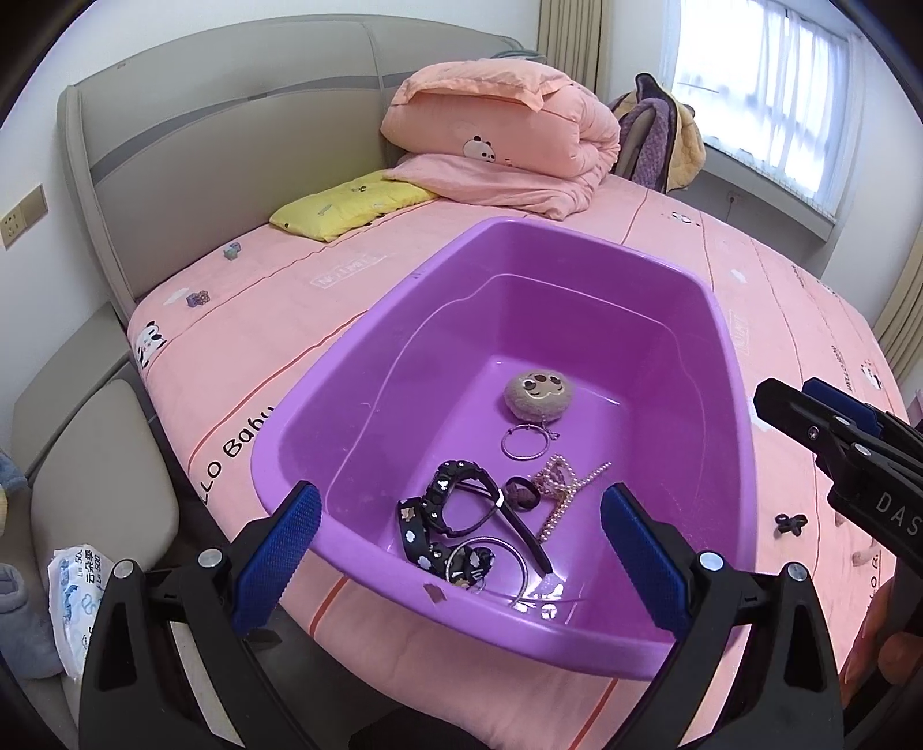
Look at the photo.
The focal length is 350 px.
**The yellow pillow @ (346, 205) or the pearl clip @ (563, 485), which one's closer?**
pearl clip

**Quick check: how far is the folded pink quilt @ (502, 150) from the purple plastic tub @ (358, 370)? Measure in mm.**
862

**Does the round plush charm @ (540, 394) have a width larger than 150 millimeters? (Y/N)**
N

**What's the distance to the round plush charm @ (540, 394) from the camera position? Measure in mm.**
378

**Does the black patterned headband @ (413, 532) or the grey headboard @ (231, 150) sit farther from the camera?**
grey headboard

